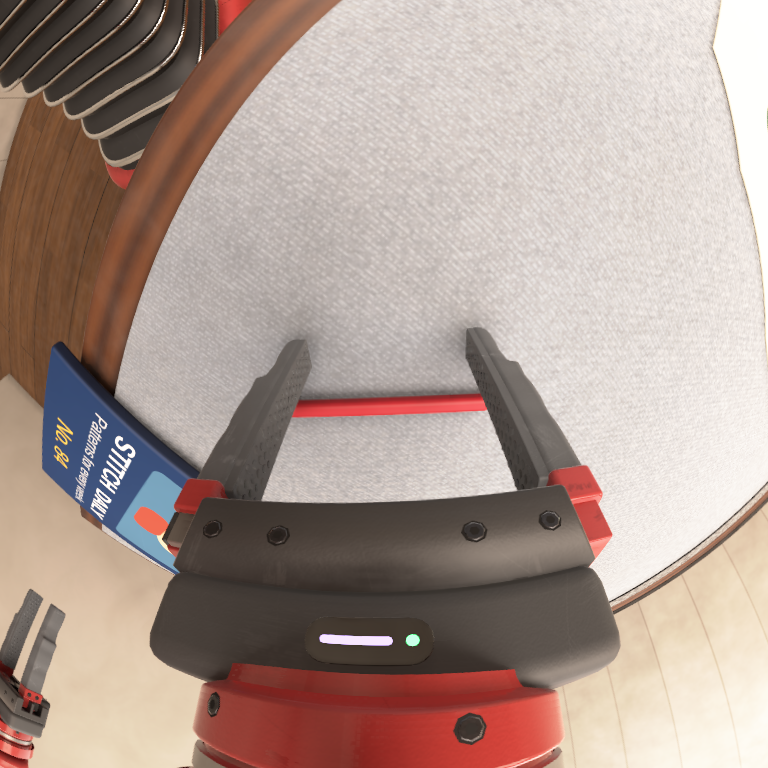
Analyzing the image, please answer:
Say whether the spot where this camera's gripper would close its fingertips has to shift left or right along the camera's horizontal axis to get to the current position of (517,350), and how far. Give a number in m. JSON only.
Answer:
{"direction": "right", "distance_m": 0.076}

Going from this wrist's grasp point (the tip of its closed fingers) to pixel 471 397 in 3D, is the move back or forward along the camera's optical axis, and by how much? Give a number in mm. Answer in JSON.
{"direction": "forward", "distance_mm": 23}

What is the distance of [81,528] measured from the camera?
3.484 ft

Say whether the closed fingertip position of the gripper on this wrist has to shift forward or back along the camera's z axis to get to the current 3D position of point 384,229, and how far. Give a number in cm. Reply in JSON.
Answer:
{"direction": "back", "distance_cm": 2.0}

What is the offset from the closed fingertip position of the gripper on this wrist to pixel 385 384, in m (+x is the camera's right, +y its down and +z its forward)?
(-0.001, 0.019, 0.026)

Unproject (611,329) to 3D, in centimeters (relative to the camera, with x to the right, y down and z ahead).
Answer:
(14.2, -3.4, 17.0)

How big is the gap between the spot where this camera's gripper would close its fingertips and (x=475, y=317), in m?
0.051

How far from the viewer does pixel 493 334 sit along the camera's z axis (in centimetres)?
17.5

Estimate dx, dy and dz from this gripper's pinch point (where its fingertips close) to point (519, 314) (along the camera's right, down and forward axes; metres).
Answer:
(0.073, -0.020, 0.001)

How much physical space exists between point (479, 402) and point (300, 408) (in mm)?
106

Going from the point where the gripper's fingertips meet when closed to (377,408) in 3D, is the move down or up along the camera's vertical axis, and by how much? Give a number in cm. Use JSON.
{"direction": "down", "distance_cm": 3.3}

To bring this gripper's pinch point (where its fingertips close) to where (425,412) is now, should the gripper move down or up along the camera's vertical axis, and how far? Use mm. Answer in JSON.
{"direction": "down", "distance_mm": 35}

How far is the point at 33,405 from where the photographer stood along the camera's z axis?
1160 mm

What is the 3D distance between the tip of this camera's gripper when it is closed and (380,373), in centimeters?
2.6

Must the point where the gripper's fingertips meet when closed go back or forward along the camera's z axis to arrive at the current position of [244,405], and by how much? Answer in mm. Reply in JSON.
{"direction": "back", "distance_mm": 53}

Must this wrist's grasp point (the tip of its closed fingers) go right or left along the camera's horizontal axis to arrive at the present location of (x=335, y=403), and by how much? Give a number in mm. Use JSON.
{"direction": "left", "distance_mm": 30}

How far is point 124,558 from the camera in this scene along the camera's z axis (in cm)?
115.4

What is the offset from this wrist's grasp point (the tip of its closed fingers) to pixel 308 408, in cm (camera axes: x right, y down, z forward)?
(-4.6, 3.3, 2.5)
